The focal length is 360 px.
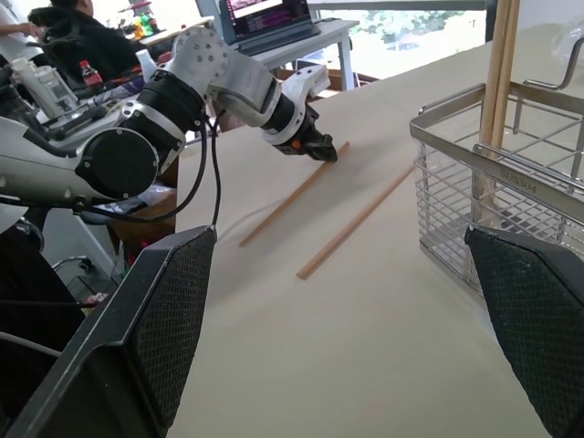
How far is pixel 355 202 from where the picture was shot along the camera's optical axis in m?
0.430

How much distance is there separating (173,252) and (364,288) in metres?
0.272

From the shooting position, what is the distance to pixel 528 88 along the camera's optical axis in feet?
0.788

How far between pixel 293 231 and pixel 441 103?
214 millimetres

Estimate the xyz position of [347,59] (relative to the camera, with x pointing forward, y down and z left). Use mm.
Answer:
(1387, -615, -232)

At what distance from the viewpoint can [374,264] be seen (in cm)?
34.5

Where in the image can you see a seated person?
(68, 33)

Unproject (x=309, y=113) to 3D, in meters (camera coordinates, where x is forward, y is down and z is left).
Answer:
(0.460, -0.134, -0.029)

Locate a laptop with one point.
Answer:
(270, 17)

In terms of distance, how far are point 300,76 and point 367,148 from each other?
0.140 m

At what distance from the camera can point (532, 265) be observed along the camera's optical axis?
0.241 ft

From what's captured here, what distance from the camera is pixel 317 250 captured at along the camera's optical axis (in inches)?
14.98

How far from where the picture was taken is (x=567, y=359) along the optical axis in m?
0.064

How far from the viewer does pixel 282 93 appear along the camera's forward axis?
0.423 m

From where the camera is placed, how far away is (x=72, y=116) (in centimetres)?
118.4

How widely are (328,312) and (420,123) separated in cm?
17.1

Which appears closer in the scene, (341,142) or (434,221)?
(434,221)

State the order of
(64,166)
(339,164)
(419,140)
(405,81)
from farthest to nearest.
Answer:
(405,81)
(339,164)
(64,166)
(419,140)

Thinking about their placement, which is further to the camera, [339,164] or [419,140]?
[339,164]
